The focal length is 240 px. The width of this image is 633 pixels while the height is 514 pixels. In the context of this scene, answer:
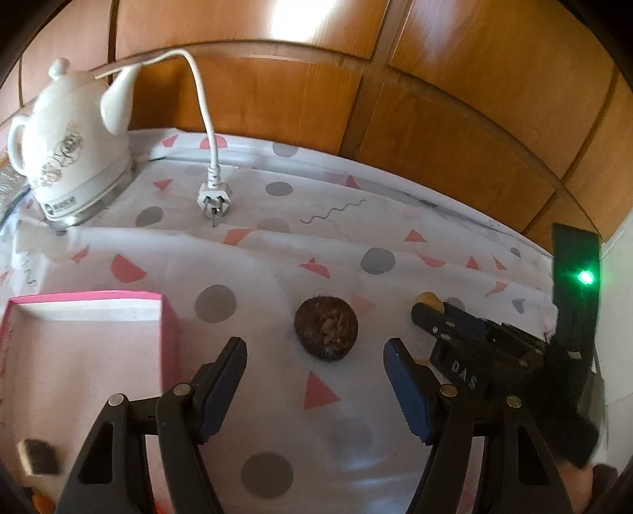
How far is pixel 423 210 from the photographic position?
293 millimetres

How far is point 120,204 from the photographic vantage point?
0.196 m

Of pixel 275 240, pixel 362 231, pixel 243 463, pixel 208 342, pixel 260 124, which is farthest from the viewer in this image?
pixel 260 124

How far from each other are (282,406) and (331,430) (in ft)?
0.114

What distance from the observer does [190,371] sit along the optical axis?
0.129 metres

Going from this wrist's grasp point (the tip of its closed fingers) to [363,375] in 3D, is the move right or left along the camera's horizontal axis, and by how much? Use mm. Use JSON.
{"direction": "right", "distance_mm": 35}

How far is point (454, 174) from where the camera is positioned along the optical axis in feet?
0.946

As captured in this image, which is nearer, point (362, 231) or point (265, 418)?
point (265, 418)

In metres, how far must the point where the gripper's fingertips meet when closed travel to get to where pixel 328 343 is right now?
0.018

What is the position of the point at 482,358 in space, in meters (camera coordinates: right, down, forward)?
(0.083, 0.041, 0.094)

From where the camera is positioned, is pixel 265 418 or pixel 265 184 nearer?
pixel 265 418

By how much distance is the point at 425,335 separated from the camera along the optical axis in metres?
0.191

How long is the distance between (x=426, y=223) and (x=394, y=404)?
8.79 inches

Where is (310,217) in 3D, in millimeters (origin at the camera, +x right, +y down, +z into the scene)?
(-4, -57, 236)

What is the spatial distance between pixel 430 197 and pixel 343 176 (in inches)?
5.14

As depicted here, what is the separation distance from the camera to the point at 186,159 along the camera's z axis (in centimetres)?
25.2

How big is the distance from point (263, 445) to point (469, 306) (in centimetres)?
23.2

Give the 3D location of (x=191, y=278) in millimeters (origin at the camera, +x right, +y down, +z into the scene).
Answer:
(-91, 3, 164)

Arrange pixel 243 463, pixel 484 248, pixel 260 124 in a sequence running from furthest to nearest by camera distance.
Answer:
pixel 484 248 → pixel 260 124 → pixel 243 463

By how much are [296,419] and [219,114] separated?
340 millimetres

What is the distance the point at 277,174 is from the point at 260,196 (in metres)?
0.049

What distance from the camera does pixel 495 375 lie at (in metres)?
0.081

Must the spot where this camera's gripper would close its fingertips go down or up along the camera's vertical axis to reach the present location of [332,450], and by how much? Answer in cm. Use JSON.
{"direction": "down", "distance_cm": 7.2}

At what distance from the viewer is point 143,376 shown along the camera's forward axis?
0.115 meters

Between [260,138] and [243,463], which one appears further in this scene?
[260,138]

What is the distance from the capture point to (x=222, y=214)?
213mm

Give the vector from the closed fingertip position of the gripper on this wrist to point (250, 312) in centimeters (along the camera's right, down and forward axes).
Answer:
(-4.3, -0.9, 3.1)
